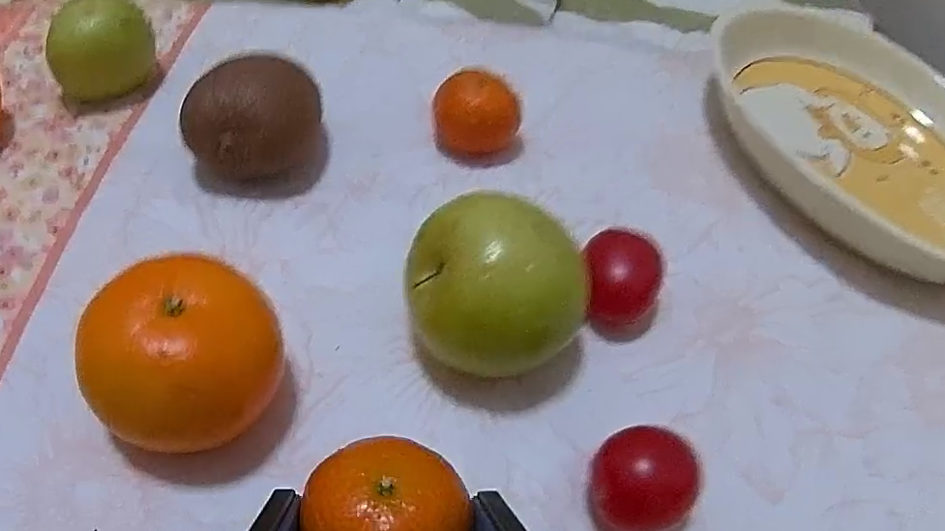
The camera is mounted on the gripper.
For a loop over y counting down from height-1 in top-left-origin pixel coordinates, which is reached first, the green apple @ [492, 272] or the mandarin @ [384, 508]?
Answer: The mandarin
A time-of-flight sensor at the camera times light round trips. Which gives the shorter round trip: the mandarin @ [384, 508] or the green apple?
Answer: The mandarin
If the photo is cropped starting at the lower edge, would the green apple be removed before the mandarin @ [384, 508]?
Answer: No
